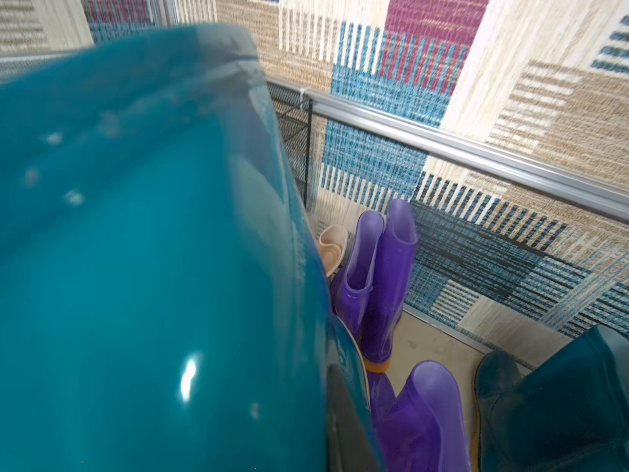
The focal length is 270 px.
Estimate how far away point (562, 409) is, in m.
0.332
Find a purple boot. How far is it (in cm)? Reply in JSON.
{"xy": [394, 259], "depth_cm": 37.6}
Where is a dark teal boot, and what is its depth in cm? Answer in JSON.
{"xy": [567, 418], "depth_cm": 32.2}
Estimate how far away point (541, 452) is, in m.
0.338
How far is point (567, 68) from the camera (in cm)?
34.6
